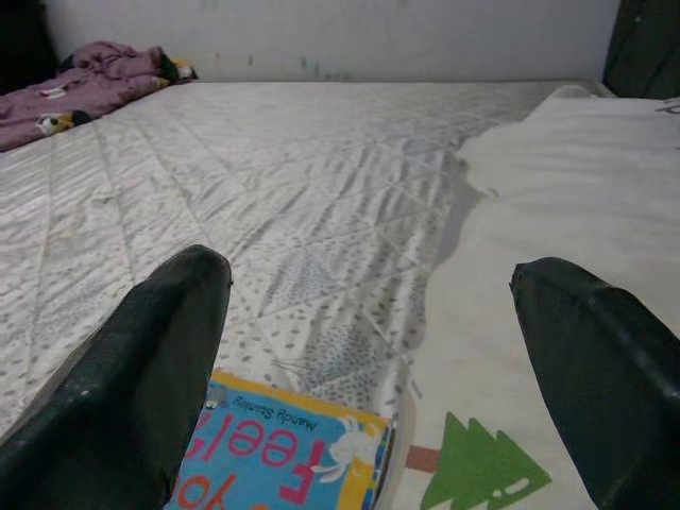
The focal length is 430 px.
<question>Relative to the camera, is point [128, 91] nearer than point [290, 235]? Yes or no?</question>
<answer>No</answer>
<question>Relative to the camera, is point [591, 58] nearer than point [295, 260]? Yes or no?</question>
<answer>No</answer>
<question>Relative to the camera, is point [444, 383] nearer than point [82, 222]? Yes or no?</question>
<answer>Yes</answer>
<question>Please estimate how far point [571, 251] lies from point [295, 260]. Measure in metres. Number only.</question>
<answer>0.315</answer>
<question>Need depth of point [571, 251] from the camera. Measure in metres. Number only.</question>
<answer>0.220</answer>
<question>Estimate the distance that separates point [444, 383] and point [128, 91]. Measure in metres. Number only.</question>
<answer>1.337</answer>
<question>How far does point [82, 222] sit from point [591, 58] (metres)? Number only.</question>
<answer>1.192</answer>
